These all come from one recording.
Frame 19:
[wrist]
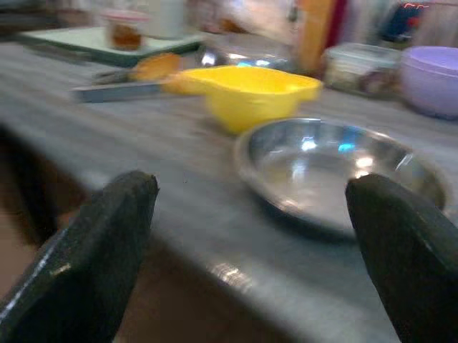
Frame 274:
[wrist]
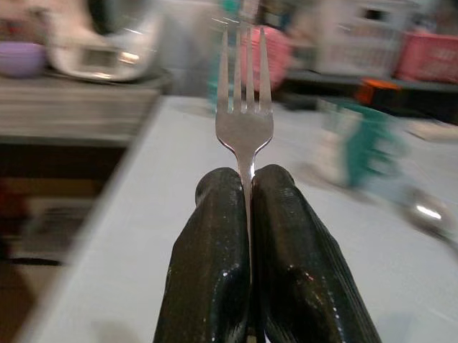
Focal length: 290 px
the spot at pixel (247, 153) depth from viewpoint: 11.4 cm.
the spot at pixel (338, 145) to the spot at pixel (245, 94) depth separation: 21.0 cm.
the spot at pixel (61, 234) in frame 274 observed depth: 90.1 cm.
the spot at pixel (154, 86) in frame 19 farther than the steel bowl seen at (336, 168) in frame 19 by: 14.3 cm.
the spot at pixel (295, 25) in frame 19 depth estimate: 49.9 cm.
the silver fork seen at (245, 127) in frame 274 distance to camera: 12.2 cm.
